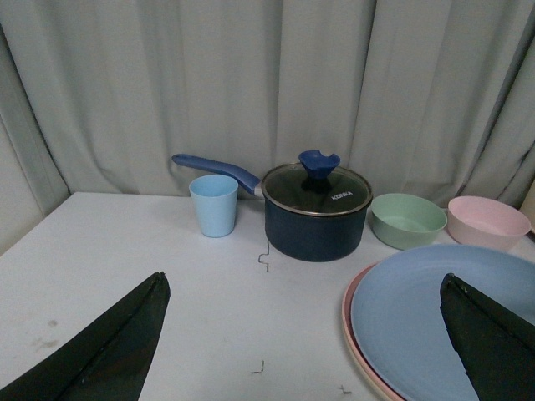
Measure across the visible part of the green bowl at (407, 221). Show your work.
Actual span: about 11.5 cm
Opposite edges: (372, 221), (446, 221)
Span in pixels = 446 - 372 = 74 px
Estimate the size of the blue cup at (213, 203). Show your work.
Actual span: about 10.2 cm
Opposite edges: (213, 175), (213, 236)
Span in pixels = 236 - 175 = 61 px
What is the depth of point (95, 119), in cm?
56.7
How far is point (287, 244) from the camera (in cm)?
50.2
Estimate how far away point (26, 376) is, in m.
0.062
